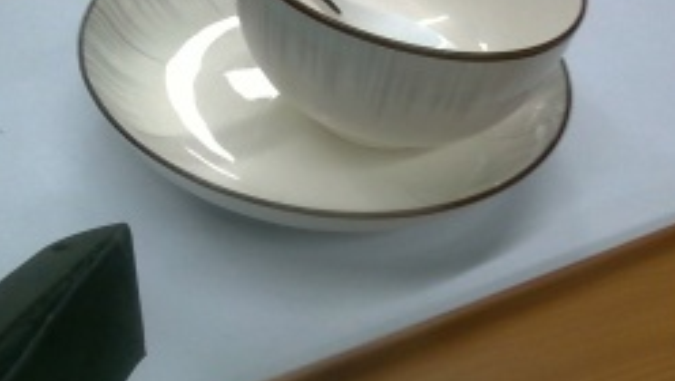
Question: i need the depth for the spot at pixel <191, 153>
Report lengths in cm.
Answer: 21.3

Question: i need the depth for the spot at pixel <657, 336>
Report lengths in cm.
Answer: 18.2

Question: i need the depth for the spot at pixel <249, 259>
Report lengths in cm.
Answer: 18.7

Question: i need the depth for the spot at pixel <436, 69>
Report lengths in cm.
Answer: 15.6

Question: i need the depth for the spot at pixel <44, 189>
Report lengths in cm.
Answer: 19.7

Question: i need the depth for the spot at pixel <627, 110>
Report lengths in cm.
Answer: 27.2

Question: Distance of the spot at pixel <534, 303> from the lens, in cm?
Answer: 18.0

